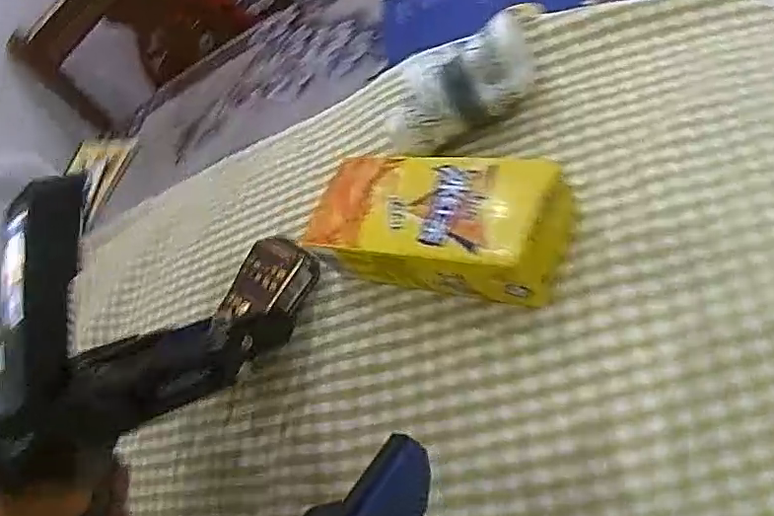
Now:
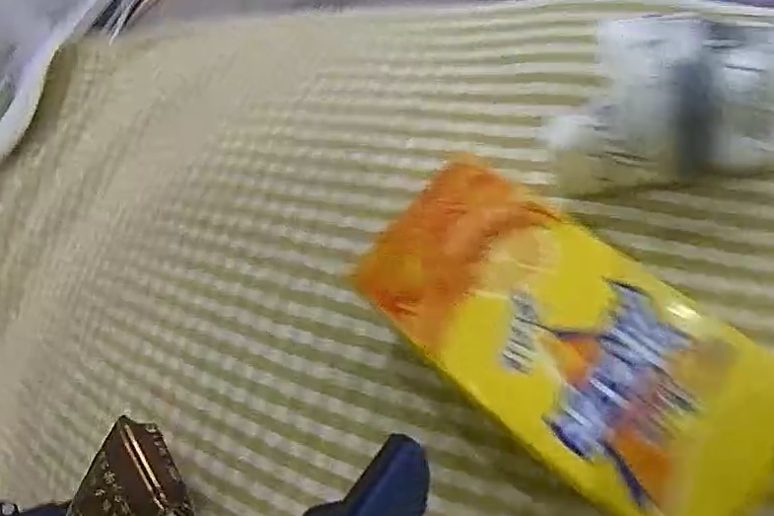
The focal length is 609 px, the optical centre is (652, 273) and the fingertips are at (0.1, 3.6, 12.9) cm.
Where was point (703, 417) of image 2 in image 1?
[492, 199]
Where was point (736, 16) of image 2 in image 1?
[484, 37]
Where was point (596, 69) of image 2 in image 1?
[405, 93]
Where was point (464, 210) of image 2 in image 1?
[355, 180]
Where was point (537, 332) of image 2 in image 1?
[404, 209]
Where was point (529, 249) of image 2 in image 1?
[392, 178]
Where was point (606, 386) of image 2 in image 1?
[442, 210]
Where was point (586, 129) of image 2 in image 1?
[404, 115]
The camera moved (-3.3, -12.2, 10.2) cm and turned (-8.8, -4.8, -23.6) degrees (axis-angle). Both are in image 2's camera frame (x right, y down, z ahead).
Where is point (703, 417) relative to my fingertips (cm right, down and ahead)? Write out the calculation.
Match in image 1: (492, 199)
Lens distortion: small
With the camera's turn undone = (492, 199) rotated by (8.8, 4.8, 23.6) degrees = (602, 56)
Parallax in y = 56 − 417 = -361 px
Pixels from centre = 56 − 273 = -217 px
Depth = (focal length × move down − pixels from centre × move ahead) / parallax = (609 × (-12.2) − (-217) × 10.2) / (-361) = (-7429.8 − (-2213.4)) / (-361) = -5216.4 / (-361) = 14.4 cm
Right of the camera = (x − centre x) × depth / focal length = (703 − 652) × 14.4 / 609 = 1.2 cm
Down from the camera = (y − centre y) × depth / focal length = (417 − 273) × 14.4 / 609 = 3.4 cm
From the fingertips = (right, down, depth) − fingertips = (1.2, 3.4, 14.4) − (0.1, 3.6, 12.9) = (1.1, -0.2, 1.5) cm
Between the fingers? no
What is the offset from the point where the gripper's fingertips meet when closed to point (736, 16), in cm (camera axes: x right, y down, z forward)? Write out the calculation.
Match in image 1: (484, 37)
Lens distortion: too large to triangulate
Depth ≈ 23.2 cm
Right of the camera ≈ 3.4 cm
Down from the camera ≈ -10.5 cm
From the fingertips = (right, down, depth) − fingertips = (3.4, -10.5, 23.2) − (0.1, 3.6, 12.9) = (3.3, -14.1, 10.3) cm
Between the fingers? no
